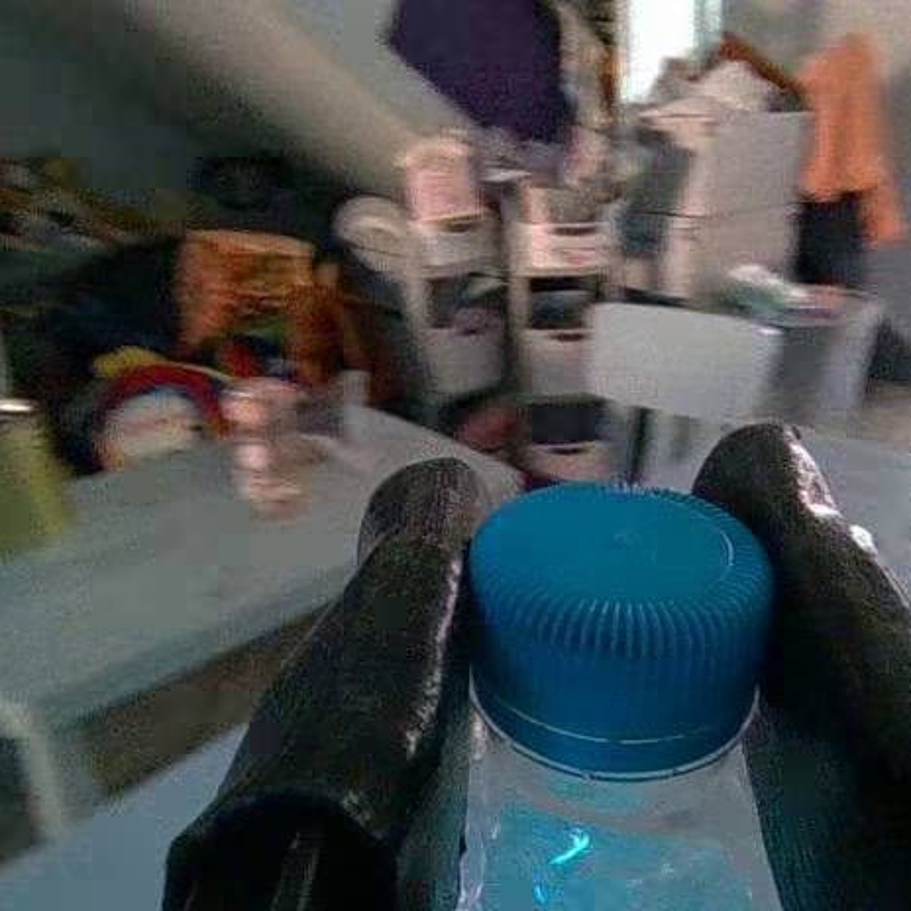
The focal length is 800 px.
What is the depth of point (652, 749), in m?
0.071
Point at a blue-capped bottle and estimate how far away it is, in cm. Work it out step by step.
Pixel: (621, 597)
Edges: (480, 713), (747, 713)
Apparent size = 747 - 480 = 267 px
Physical size: about 2.5 cm
Distance from the camera = focal length * physical size / apparent size = 800 * 2.5 / 267 = 7.5 cm
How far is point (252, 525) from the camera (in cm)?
105.0
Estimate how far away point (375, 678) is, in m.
0.060
